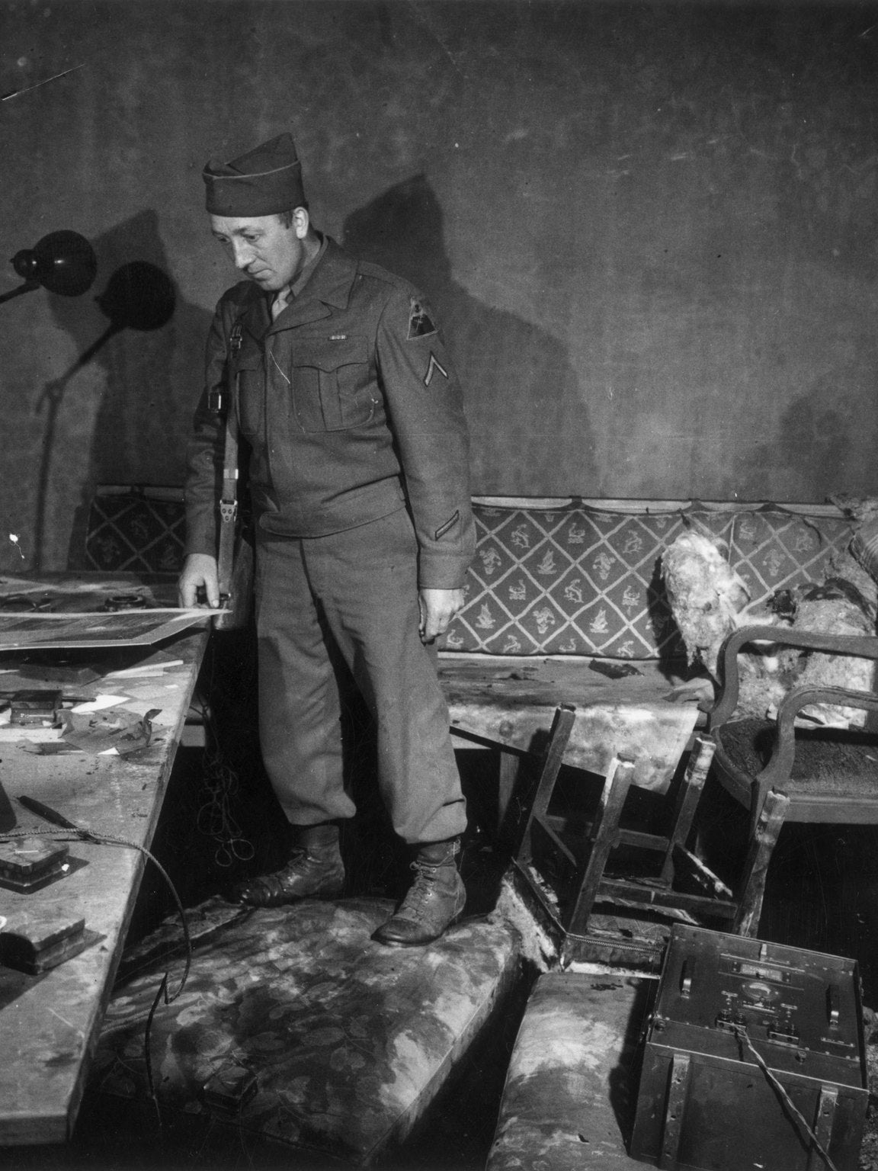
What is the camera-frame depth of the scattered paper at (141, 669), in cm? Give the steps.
Opposite edges: (107, 677), (182, 664)
Real size across the view: about 18.5 cm
Apparent size = sqrt((182 - 107)^2 + (677 - 664)^2) = 76 px
Focal length: about 1040 px
Distance from the camera = focal length * real size / apparent size = 1040 * 18.5 / 76 = 253.2 cm
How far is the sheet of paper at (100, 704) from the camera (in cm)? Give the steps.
Opposite edges: (71, 711), (130, 697)
Real size across the view: about 13.2 cm
Apparent size = sqrt((130 - 71)^2 + (711 - 697)^2) = 61 px
Distance from the camera = focal length * real size / apparent size = 1040 * 13.2 / 61 = 225.0 cm
